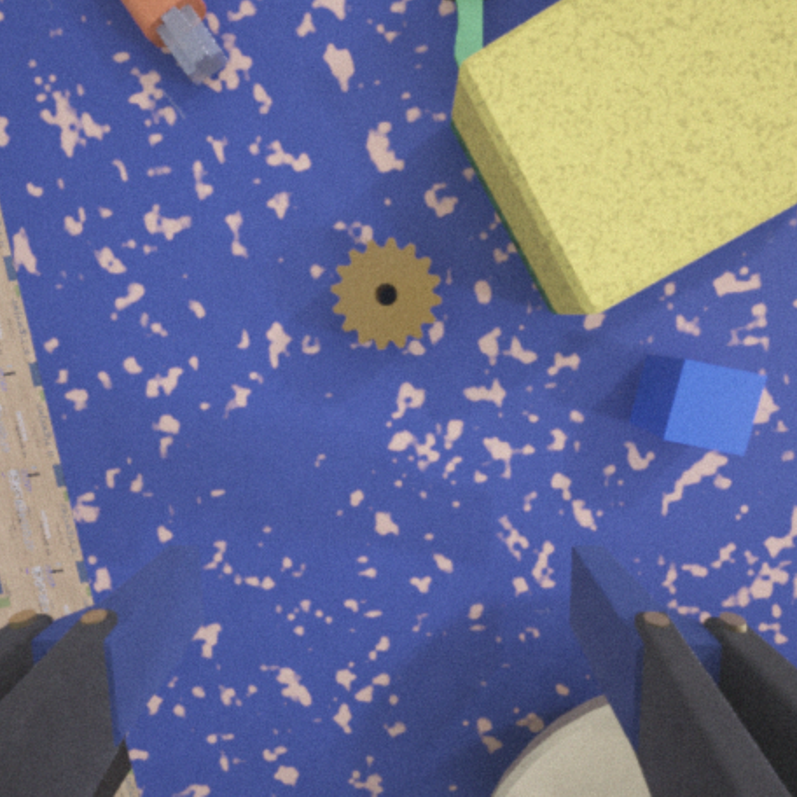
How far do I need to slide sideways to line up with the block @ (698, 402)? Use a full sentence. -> Laterally, the block @ (698, 402) lies away from the gripper tips by 3.3 inches right.
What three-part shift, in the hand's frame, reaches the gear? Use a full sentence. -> In the tool frame, the gear is offset from the fingertips by 0.1 inches left, 3.4 inches up and 0.2 inches forward.
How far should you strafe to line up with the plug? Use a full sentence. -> The side offset from the fingertips to the plug works out to 2.3 inches left.
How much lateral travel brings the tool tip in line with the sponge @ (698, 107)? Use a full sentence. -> Lining my fingers up with the sponge @ (698, 107) takes a sideways move of 2.9 inches right.
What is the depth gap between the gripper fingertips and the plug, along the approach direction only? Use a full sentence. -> The gripper's remaining advance to be level with the plug is 0.6 inches.
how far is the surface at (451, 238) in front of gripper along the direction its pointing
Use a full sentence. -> Projected onto the approach axis, the distance from the fingertips to the surface at (451, 238) comes to 1.0 inches.
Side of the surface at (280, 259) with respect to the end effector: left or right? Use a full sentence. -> Compared with the jaws, the surface at (280, 259) is off to the left.
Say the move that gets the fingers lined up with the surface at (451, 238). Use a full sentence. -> To aim the arm at the surface at (451, 238), jog it 0.8 inches right and 3.9 inches up.
